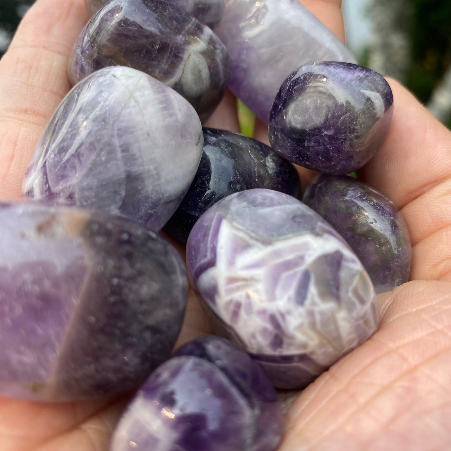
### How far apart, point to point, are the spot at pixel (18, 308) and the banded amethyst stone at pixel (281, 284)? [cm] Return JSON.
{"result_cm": 3.3}

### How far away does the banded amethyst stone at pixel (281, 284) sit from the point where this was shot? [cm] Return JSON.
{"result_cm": 9.0}

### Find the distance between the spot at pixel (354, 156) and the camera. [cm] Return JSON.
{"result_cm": 10.9}

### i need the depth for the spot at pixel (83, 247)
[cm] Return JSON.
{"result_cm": 8.7}

